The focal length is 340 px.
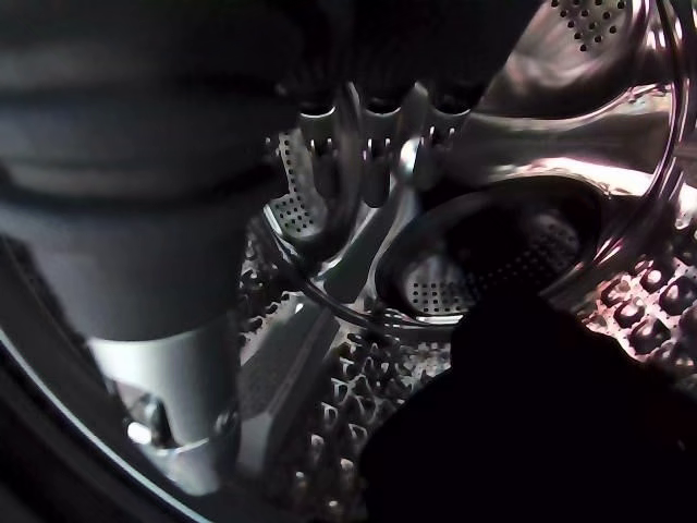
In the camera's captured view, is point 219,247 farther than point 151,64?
Yes

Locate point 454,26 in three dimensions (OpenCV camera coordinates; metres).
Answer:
(0.025, -0.051, 0.070)

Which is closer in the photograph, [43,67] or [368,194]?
[43,67]

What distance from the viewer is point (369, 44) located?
71 mm

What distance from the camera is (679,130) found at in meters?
0.351

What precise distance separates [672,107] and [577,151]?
0.089m

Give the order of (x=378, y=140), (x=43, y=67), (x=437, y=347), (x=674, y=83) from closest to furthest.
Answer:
1. (x=43, y=67)
2. (x=378, y=140)
3. (x=674, y=83)
4. (x=437, y=347)

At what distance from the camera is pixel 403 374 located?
1.524ft

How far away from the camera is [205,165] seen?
0.053m

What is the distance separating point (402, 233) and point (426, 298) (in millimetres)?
112

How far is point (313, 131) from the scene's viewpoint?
5.37 inches

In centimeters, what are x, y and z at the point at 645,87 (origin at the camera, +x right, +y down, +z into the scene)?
(32.4, -19.7, 35.1)

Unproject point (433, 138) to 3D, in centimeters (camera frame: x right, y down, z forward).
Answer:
(4.1, -5.6, 13.8)

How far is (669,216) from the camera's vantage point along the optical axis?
0.368m

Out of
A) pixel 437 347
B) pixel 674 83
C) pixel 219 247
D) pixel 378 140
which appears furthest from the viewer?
pixel 437 347

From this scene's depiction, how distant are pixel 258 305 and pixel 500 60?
0.421 metres

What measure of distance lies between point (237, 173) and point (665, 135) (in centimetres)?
49.6

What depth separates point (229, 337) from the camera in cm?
7.6

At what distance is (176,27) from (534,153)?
468 millimetres

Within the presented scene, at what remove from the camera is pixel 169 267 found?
5.9cm

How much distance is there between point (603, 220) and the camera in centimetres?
41.9

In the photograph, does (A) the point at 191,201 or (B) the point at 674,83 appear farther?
(B) the point at 674,83

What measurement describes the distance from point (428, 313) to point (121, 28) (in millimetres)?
536
